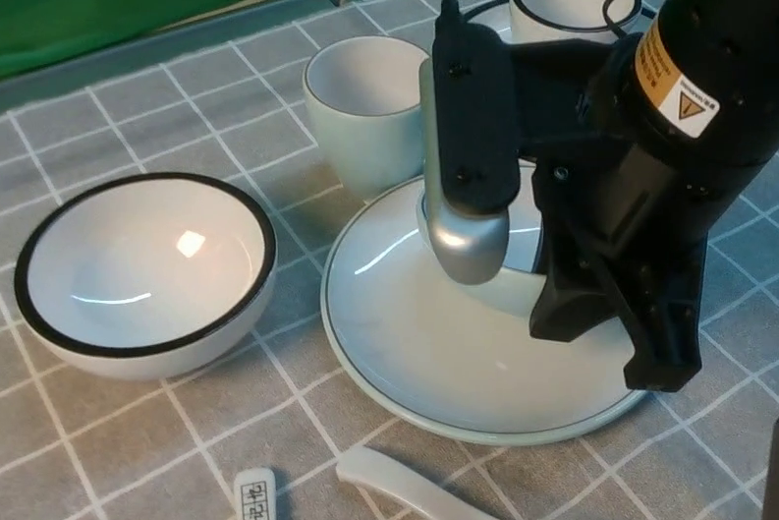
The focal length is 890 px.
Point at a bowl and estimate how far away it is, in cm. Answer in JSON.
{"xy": [144, 264], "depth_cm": 43.9}
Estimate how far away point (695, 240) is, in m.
0.305
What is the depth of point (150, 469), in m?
0.397
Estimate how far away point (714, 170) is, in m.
0.273
